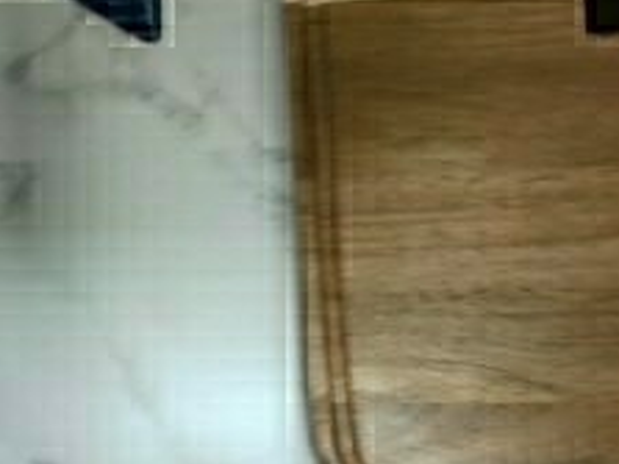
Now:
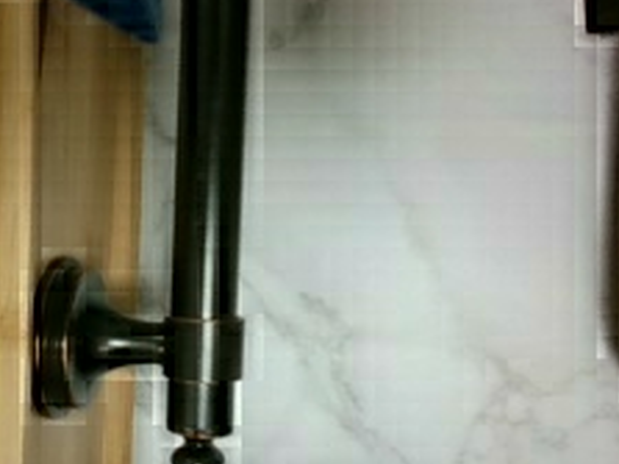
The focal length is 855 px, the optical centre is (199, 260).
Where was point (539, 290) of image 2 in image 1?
[251, 434]
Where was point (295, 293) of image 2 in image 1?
[25, 462]
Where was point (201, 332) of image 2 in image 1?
out of view
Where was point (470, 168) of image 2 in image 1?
[177, 323]
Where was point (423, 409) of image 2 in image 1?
out of view
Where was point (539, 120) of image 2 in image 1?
[232, 274]
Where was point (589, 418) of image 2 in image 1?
out of view
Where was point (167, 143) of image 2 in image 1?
out of view
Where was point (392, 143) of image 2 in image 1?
[104, 306]
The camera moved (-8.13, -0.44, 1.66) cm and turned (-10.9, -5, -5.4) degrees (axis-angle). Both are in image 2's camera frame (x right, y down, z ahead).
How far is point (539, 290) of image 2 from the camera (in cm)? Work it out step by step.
In image 1: (251, 434)
Lens distortion: small
Corrected for the turn = (251, 434) rotated by (10.9, 5, 5.4) degrees = (316, 277)
Shift in x = 316 − 539 = -223 px
Pixels from centre = 316 − 199 = 117 px
Depth = (focal length × move right − pixels from centre × move ahead) / shift = (855 × (-8.13) − 117 × 1.66) / (-223) = (-6951.15 − 194.22) / (-223) = -7145.37 / (-223) = 32.0 cm
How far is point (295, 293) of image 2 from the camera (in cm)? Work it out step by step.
In image 1: (25, 462)
Lens distortion: small
Corrected for the turn = (25, 462) rotated by (10.9, 5, 5.4) degrees = (95, 281)
Shift in x = 95 − 295 = -200 px
Pixels from centre = 95 − 199 = -104 px
Depth = (focal length × move right − pixels from centre × move ahead) / shift = (855 × (-8.13) − (-104) × 1.66) / (-200) = (-6951.15 − (-172.64)) / (-200) = -6778.51 / (-200) = 33.9 cm
